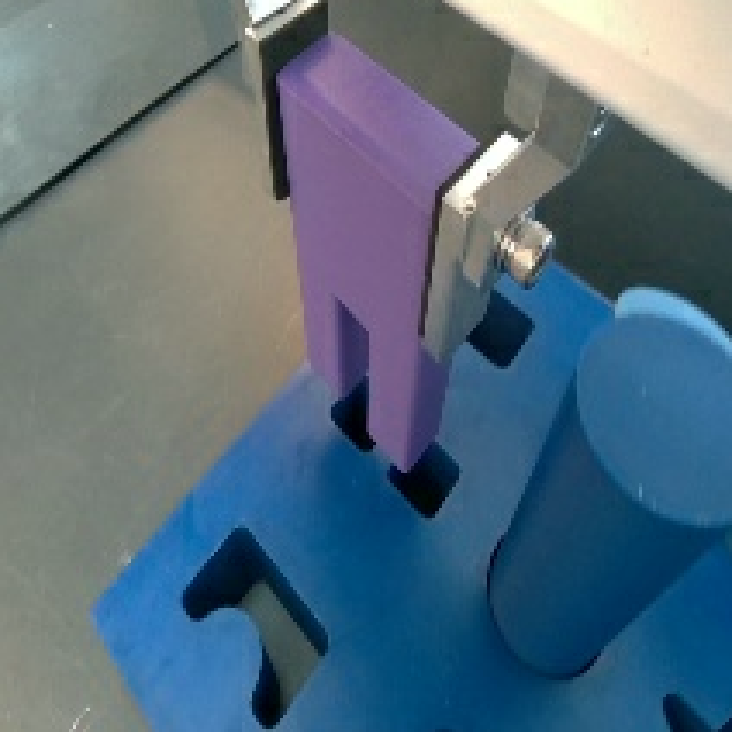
Pixel (277, 436) lies at roughly 0.230 metres from the camera.
The real-world distance between pixel (388, 36) and pixel (547, 422) is approximately 0.237 metres.
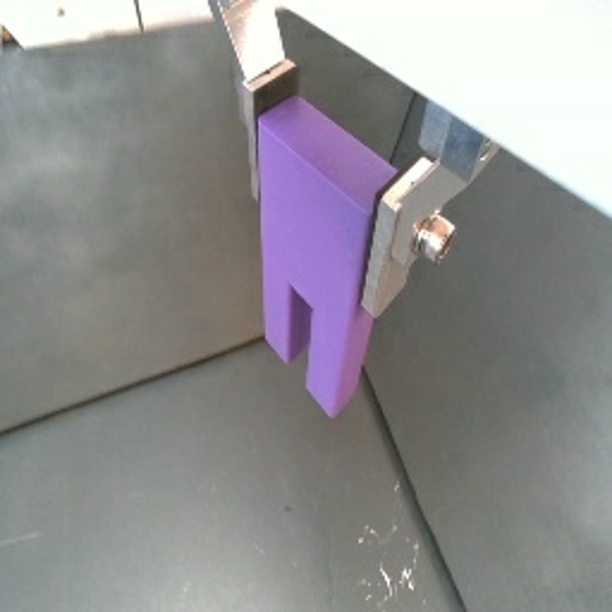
Pixel (156, 84) lies at roughly 0.299 metres from the camera.
The real-world distance between pixel (335, 316) and pixel (156, 84) is approximately 0.239 metres.
